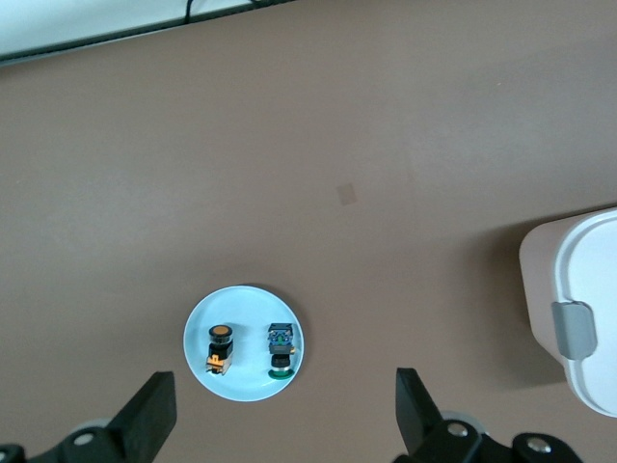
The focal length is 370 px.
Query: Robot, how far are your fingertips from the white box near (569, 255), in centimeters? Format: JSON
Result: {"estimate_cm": 36.8}
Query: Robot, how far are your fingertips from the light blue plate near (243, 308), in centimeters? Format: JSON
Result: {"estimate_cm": 42.4}
